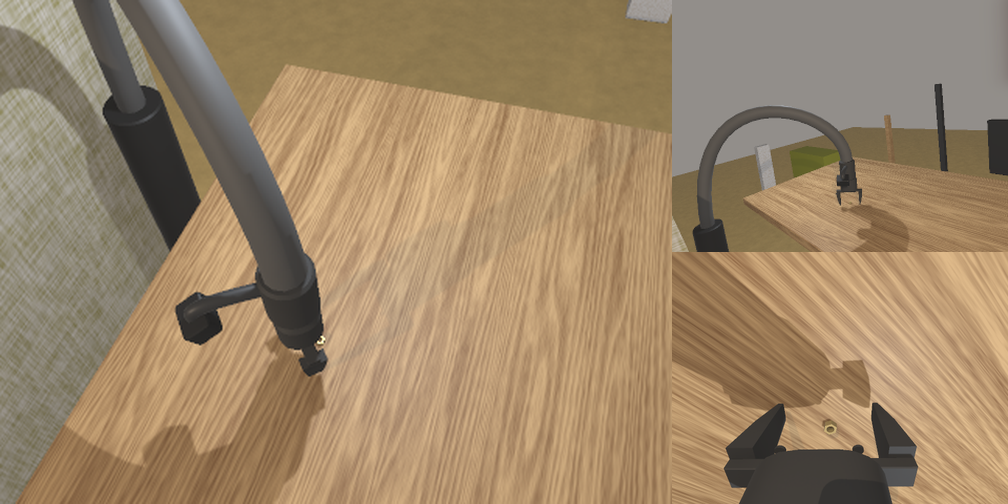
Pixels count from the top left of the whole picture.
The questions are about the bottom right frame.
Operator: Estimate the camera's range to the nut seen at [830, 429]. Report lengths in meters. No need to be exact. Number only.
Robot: 0.15
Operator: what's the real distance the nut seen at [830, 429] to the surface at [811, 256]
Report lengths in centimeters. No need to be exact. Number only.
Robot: 12
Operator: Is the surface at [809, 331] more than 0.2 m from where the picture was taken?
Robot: no
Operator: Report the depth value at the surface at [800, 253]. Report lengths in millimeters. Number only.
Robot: 98
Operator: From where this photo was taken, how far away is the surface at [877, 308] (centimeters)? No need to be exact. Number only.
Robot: 11
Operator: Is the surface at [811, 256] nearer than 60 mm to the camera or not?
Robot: no
